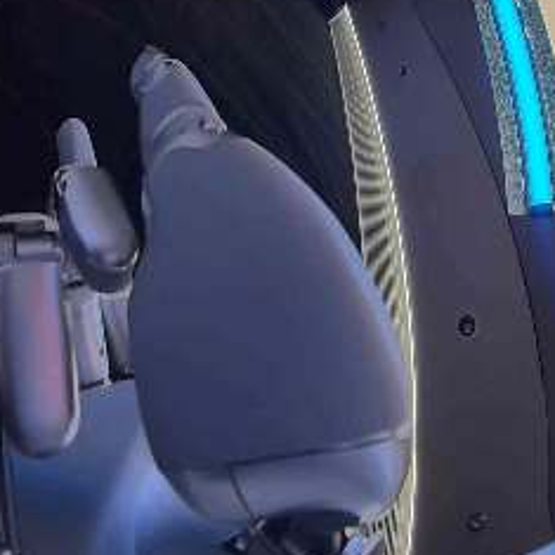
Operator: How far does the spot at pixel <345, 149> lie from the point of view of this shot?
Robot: ~1.82 m
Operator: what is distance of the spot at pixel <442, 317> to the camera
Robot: ~1.34 m
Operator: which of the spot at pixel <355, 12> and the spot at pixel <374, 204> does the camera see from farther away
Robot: the spot at pixel <355, 12>
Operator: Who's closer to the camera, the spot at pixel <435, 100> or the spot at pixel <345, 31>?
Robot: the spot at pixel <435, 100>
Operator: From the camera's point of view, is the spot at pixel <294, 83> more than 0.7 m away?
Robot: yes
